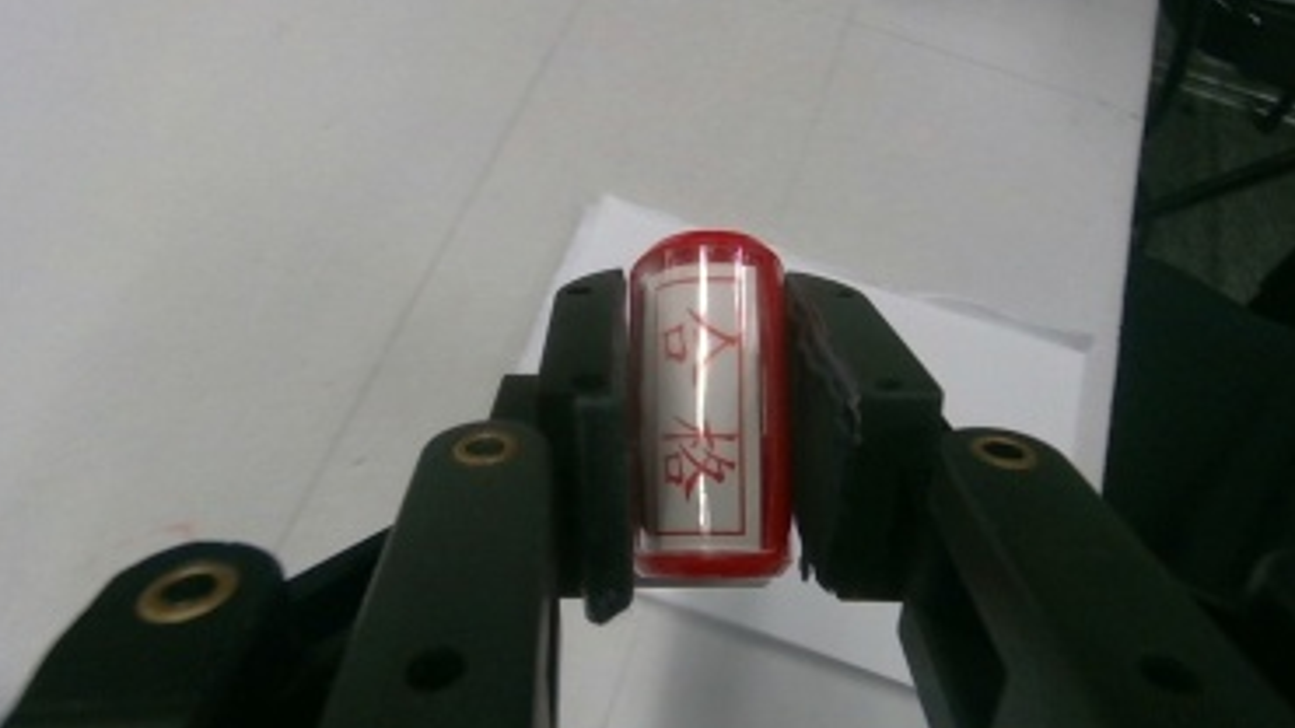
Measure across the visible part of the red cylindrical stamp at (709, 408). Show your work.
True span: about 4.7 cm
Edges: (704, 232), (714, 578)
Span in the image = sqrt((714 - 704)^2 + (578 - 232)^2) = 346 px
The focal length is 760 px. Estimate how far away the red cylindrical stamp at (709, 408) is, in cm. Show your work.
Depth = focal length * true span / span in the image = 760 * 4.7 / 346 = 10.3 cm
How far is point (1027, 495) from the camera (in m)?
0.072
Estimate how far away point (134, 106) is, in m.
0.237
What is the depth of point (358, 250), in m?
0.222
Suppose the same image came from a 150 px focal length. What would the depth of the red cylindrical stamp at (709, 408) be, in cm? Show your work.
Depth = focal length * true span / span in the image = 150 * 4.7 / 346 = 2.0 cm
